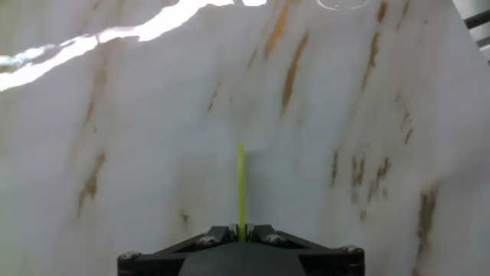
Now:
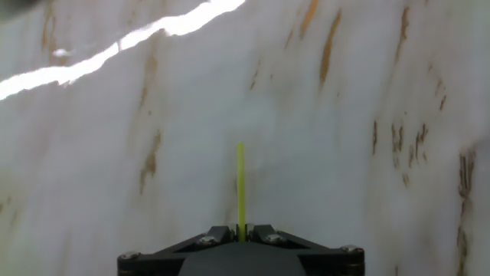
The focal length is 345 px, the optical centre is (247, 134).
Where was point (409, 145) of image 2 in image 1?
[369, 179]
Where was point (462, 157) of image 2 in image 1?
[424, 196]
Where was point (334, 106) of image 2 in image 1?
[294, 133]
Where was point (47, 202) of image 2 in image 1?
out of view
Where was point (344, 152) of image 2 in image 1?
[303, 184]
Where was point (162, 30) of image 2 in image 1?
[115, 40]
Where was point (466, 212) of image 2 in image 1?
[425, 254]
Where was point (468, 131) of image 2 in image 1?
[431, 168]
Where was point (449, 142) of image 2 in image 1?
[412, 178]
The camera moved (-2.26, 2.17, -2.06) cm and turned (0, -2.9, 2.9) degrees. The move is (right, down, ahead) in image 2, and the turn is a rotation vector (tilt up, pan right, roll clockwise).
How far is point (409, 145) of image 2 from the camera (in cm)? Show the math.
Same point in image 1: (369, 179)
Lens distortion: small
Without the rotation = (369, 179) rotated by (0, 2.9, -2.9) degrees = (391, 173)
Parallax in y = 173 - 145 = 28 px
Pixels from centre = 173 - 134 = 39 px
Depth = (focal length * move down - pixels from centre * move ahead) / parallax = (345 * 2.17 - 39 * (-2.06)) / 28 = (748.65 - (-80.34)) / 28 = 828.99 / 28 = 29.6 cm
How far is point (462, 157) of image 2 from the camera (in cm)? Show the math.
Same point in image 1: (424, 196)
Lens distortion: small
Without the rotation = (424, 196) rotated by (0, 2.9, -2.9) degrees = (450, 188)
Parallax in y = 188 - 157 = 31 px
Pixels from centre = 188 - 134 = 54 px
Depth = (focal length * move down - pixels from centre * move ahead) / parallax = (345 * 2.17 - 54 * (-2.06)) / 31 = (748.65 - (-111.24)) / 31 = 859.89 / 31 = 27.7 cm
